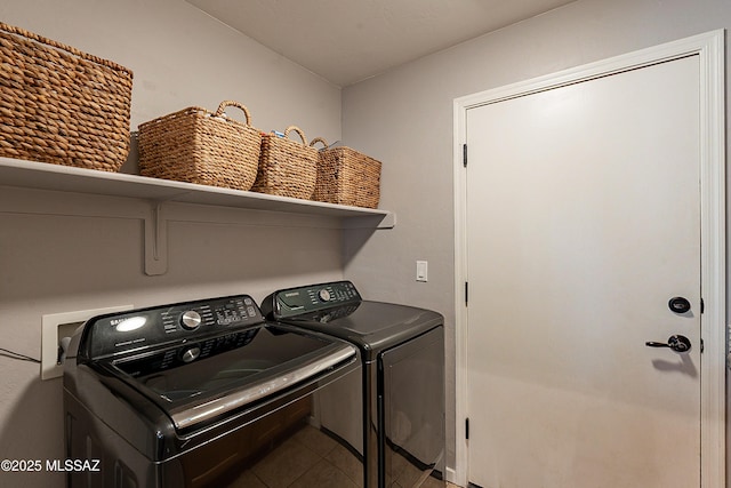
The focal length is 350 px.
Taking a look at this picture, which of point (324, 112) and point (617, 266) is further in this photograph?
point (324, 112)

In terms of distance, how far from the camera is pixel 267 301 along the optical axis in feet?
5.61

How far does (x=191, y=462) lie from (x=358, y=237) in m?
1.69

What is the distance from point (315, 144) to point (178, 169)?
113cm

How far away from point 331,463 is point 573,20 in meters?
2.05

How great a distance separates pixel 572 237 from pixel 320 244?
1384 mm

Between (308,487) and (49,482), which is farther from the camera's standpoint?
(49,482)

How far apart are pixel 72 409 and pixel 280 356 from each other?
633 mm

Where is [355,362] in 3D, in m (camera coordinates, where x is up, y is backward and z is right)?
(-0.41, -1.20, -0.03)

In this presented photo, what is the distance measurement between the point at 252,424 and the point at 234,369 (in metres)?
0.19

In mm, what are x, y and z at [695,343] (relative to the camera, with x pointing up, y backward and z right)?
(-384, -1348, 1273)

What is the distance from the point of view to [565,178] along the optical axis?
1613 millimetres

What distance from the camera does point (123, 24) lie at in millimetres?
1354

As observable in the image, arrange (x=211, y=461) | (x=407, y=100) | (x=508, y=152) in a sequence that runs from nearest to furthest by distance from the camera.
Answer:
1. (x=211, y=461)
2. (x=508, y=152)
3. (x=407, y=100)

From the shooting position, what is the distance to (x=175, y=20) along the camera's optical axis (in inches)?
59.4

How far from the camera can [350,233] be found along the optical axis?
93.0 inches

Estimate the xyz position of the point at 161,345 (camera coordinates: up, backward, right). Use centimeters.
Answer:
(-35, -121, -71)

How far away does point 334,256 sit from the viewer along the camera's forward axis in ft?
7.63

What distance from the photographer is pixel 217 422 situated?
79 cm

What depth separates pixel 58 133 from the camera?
91 cm

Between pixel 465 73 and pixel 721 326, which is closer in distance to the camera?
pixel 721 326

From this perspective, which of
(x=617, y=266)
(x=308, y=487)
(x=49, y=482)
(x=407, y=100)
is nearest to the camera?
(x=308, y=487)

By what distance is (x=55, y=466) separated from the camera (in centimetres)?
117
